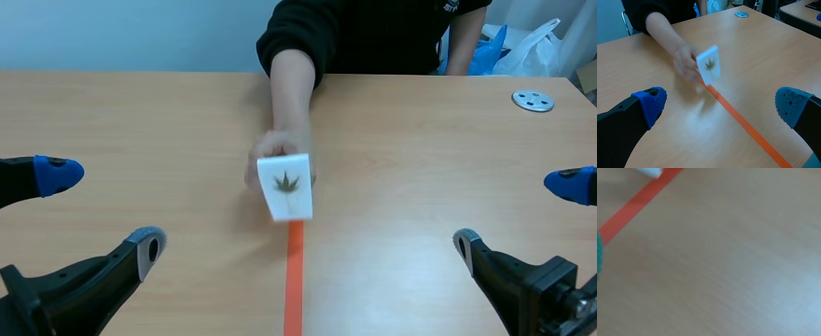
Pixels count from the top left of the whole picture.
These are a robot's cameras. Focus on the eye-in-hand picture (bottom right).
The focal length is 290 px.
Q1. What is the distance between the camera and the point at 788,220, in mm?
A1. Approx. 353 millimeters

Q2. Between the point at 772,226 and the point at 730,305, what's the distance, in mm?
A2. Approx. 111 millimeters

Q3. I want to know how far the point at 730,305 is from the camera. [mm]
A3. Approx. 307 millimeters

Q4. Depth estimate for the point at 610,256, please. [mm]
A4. Approx. 333 millimeters

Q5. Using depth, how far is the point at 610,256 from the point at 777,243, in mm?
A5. Approx. 186 millimeters

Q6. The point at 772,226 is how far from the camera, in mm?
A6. Approx. 349 millimeters

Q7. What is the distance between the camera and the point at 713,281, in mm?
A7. Approx. 319 millimeters

